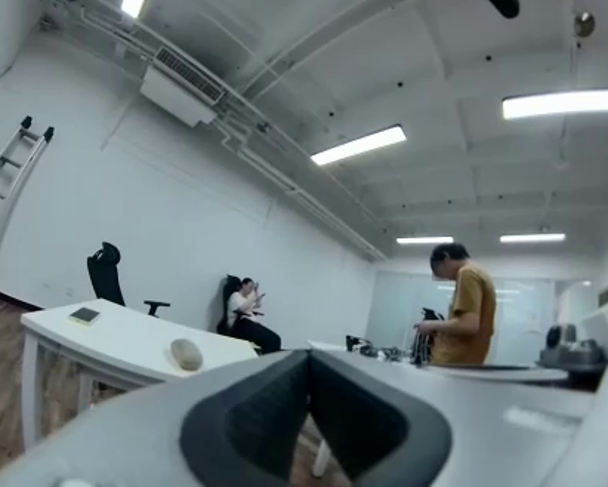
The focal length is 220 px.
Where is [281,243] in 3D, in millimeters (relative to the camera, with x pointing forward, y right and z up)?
(3681, -367, 0)

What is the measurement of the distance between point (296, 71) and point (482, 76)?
2018 mm

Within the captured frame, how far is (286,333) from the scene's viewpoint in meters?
3.655

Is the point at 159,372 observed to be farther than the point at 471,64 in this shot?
No

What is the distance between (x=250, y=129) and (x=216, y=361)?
2.714m

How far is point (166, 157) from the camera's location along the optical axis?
2.369 meters

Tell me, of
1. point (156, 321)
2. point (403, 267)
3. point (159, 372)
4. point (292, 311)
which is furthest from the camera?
point (403, 267)

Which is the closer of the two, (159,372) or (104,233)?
(159,372)

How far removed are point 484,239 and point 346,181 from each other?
10.850ft

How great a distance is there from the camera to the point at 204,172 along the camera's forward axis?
2.745 metres

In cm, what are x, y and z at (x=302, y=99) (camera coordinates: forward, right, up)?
(249.4, -1.4, 179.6)

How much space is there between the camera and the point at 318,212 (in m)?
3.832

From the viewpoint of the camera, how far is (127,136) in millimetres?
2011

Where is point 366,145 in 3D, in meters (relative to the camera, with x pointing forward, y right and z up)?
(2.151, 0.645, 1.010)

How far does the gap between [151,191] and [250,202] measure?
1407mm

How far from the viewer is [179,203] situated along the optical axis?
8.236 feet

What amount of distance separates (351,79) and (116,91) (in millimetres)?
2750

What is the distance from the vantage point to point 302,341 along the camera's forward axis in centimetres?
391.3

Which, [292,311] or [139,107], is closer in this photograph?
[139,107]

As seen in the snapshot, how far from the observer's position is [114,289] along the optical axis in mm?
1418

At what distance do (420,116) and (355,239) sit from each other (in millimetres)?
2705

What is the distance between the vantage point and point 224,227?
2.951 m

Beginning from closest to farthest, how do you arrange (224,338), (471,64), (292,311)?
(224,338), (471,64), (292,311)
